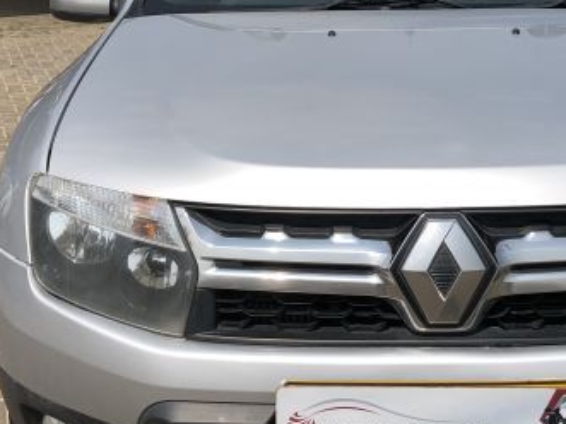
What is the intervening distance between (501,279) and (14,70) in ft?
27.3

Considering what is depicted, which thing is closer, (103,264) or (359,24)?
(103,264)

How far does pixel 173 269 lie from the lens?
7.30ft

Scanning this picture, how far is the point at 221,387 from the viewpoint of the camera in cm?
216

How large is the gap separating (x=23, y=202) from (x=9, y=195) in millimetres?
78

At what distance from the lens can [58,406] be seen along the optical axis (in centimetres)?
236

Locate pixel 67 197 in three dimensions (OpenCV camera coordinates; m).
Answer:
(-0.43, -0.03, 2.36)

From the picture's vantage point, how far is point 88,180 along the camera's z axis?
7.68 ft

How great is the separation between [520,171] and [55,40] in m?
10.0

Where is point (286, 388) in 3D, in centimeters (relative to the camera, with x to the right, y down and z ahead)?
(1, 33, 213)

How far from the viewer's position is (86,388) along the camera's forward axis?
90.4 inches

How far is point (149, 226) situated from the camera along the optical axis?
7.36 ft

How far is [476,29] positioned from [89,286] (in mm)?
1263

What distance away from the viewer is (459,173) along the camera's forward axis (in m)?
2.13

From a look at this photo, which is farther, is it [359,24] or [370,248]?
[359,24]

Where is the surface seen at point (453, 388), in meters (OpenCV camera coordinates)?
(0.32, 0.33, 2.10)

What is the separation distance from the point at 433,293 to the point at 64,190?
796 mm

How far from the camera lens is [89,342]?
2279mm

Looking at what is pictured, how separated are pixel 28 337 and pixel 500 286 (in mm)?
972

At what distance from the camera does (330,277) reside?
2.13m
